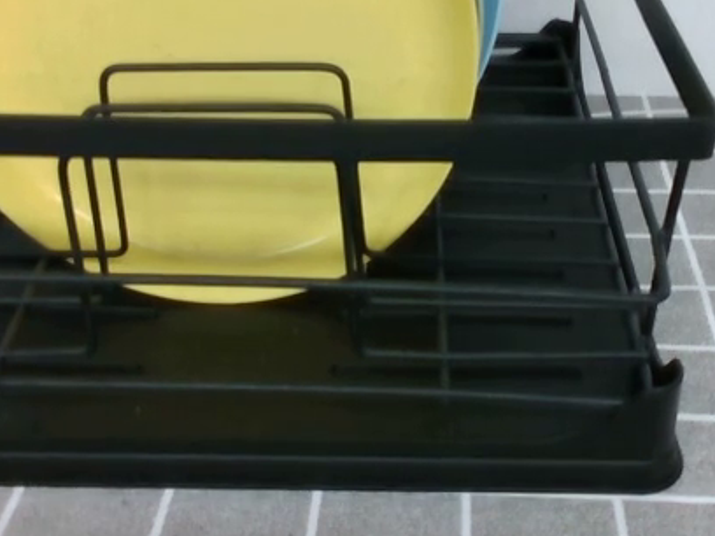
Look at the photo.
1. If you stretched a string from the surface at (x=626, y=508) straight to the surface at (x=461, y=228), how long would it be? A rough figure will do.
Roughly 14 cm in a straight line.
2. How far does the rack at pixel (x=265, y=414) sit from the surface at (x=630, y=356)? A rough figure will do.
approx 12 cm
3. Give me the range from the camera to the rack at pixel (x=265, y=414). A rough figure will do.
Close to 35 cm.
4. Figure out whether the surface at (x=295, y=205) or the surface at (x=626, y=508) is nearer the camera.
The closer one is the surface at (x=626, y=508).
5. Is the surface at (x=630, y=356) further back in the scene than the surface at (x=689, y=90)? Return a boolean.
true
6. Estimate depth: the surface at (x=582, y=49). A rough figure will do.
Roughly 54 cm.
